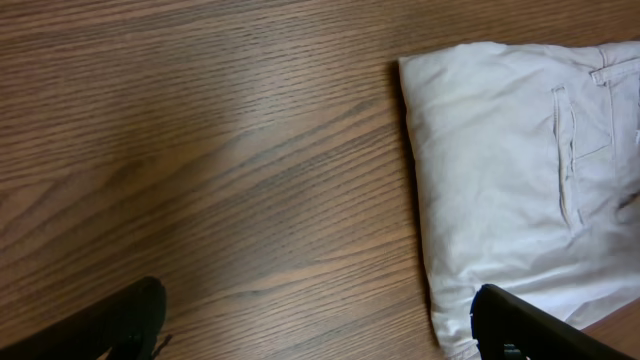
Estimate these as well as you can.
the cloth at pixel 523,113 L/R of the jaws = right
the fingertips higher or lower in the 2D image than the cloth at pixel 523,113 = lower
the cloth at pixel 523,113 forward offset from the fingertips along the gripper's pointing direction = 230 millimeters
